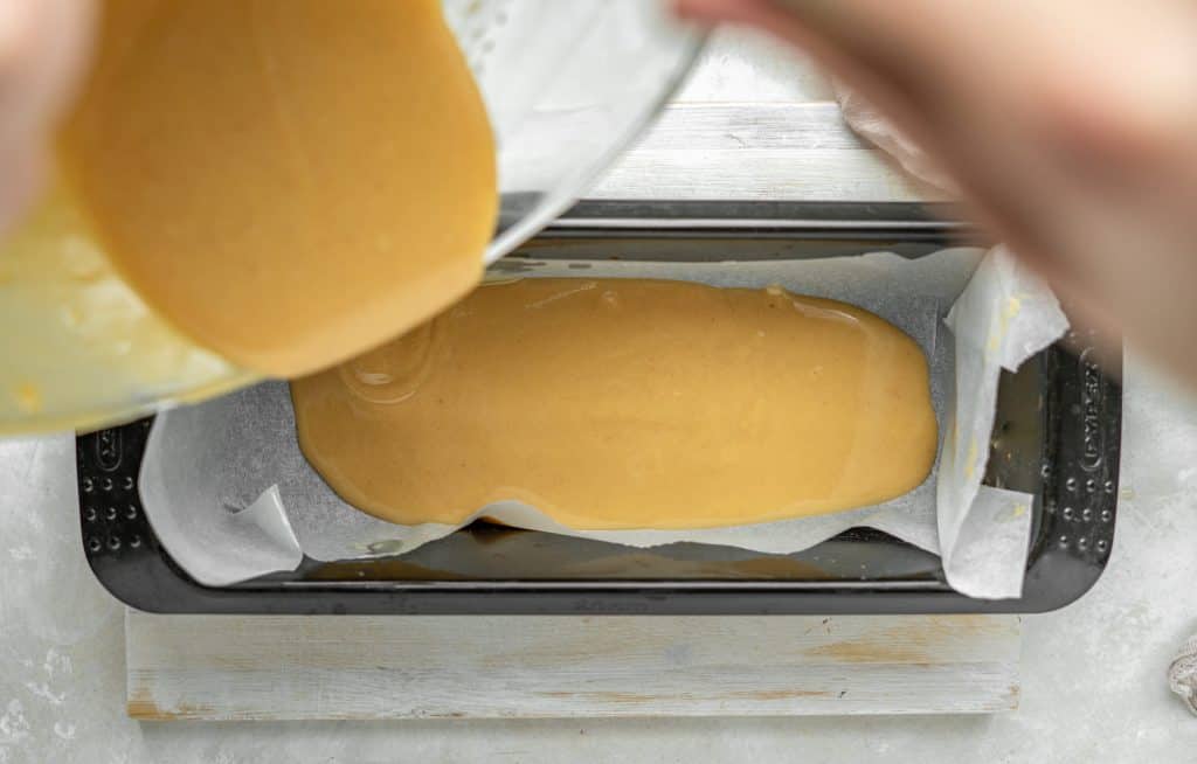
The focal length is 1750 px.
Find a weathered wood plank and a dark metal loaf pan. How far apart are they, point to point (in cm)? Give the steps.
Weathered wood plank: at (568, 666), depth ~ 54.1 cm
Dark metal loaf pan: at (682, 575), depth ~ 50.3 cm
Difference across the image ~ 4.6 cm
Depth difference = 54.1 - 50.3 = 3.8 cm
Straight-line distance = sqrt(difference across the image**2 + depth difference**2) = sqrt(4.6**2 + 3.8**2) = 6.0 cm
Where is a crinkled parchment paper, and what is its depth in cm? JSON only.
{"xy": [981, 536], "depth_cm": 49.2}
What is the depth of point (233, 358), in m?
0.354
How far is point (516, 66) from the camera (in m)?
0.360
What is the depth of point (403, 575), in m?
0.502
